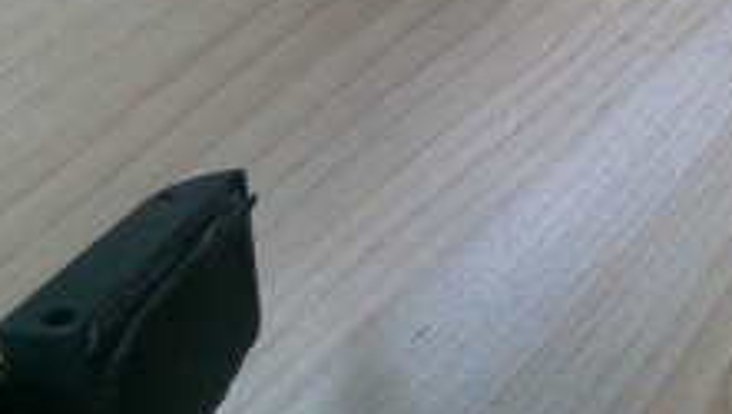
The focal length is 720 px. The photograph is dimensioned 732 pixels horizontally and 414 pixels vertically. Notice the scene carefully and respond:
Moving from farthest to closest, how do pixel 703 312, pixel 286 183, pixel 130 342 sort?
pixel 286 183
pixel 703 312
pixel 130 342

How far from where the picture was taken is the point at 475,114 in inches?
6.10

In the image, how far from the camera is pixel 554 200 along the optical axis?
145 millimetres

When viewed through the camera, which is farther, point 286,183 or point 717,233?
point 286,183

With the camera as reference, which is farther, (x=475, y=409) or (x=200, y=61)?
(x=200, y=61)

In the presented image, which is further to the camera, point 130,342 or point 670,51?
point 670,51

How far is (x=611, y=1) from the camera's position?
0.519 ft

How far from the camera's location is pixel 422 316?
5.59 inches

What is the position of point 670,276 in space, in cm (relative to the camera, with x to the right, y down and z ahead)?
(6.0, 1.4, 13.5)

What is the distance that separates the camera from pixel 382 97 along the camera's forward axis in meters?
0.160

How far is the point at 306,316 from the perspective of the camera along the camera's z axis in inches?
5.77

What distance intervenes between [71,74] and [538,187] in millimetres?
111

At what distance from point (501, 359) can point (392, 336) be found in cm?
2.2

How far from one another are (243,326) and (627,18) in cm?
11.3

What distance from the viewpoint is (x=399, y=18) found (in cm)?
16.7

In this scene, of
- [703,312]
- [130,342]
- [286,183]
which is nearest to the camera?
[130,342]

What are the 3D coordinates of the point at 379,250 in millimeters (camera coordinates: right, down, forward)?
(3, 9, 148)

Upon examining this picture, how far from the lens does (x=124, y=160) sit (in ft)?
0.546

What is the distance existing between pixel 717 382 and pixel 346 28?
110 millimetres

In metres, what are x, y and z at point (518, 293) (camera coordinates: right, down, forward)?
(0.030, 0.017, 0.140)

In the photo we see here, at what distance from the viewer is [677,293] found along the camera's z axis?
134 mm

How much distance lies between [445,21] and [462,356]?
0.076 m
